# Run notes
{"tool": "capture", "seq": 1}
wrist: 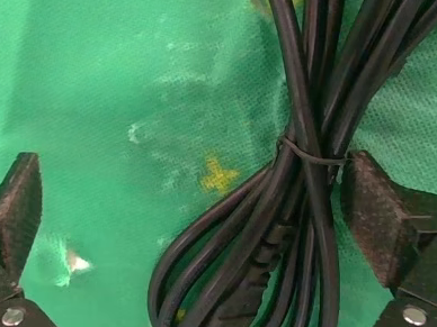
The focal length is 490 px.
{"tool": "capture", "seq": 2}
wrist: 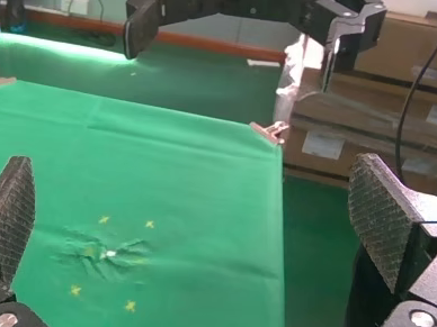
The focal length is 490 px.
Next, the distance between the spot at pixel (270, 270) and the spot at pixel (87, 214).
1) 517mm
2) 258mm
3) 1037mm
2) 258mm
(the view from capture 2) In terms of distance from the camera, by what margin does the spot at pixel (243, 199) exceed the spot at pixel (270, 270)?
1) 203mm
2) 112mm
2) 112mm
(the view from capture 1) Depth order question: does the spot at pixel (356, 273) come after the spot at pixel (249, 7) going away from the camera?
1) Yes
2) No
1) Yes
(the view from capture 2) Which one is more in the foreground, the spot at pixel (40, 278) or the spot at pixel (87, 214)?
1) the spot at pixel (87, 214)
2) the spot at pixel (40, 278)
2) the spot at pixel (40, 278)
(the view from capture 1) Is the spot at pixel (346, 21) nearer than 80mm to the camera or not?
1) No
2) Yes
1) No
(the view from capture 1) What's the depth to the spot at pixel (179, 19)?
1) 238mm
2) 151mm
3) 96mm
2) 151mm
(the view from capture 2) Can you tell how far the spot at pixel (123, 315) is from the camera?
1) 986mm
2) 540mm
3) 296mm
2) 540mm
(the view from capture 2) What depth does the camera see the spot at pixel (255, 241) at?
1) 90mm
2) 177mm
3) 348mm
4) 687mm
4) 687mm
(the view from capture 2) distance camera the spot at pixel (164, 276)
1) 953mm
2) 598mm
2) 598mm
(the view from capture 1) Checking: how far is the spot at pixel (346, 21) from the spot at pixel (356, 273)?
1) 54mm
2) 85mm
2) 85mm
